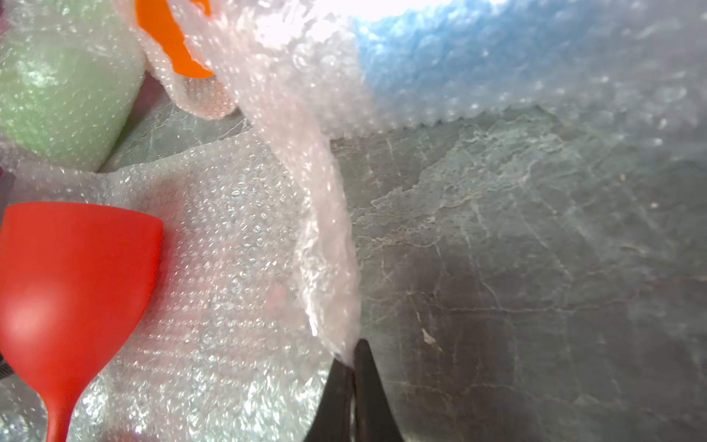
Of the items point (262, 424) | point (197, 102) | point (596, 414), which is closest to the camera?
point (596, 414)

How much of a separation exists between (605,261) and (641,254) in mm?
12

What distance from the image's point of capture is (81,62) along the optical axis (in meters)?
0.196

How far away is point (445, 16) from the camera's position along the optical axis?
0.255 feet

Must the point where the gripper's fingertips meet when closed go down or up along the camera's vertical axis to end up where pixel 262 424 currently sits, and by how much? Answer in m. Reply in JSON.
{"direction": "down", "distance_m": 0.061}

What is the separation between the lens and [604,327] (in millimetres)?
98

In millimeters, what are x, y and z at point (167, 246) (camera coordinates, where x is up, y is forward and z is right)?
(-24, 209, -153)

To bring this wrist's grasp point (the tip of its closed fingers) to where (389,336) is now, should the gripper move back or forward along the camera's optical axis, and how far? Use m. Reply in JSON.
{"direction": "forward", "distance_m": 0.033}

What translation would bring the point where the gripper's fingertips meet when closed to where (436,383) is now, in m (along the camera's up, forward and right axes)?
(-0.022, 0.021, 0.040)

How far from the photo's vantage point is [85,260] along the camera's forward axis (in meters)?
0.158

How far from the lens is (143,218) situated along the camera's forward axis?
0.626ft

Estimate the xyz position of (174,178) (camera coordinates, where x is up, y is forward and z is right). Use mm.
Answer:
(33, 227, -161)

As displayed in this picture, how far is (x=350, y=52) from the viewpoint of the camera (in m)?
0.090

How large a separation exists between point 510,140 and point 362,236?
9.1cm

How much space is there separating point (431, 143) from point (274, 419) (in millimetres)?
172

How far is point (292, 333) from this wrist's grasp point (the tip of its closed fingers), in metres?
0.065

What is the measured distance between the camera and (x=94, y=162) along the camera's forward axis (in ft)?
0.921

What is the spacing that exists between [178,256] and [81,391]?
3.68 inches

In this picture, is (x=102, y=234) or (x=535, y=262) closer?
(x=535, y=262)

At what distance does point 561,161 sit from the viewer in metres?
0.116

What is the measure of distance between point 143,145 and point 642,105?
1.272ft

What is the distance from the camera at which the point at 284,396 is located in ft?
0.465

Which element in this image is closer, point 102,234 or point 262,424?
point 262,424

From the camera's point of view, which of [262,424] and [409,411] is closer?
[409,411]

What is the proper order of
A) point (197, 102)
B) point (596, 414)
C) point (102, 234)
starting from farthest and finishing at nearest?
point (197, 102) → point (102, 234) → point (596, 414)

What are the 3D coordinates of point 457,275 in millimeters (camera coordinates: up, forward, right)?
(-27, 123, 54)

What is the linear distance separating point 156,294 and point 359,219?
0.180 m
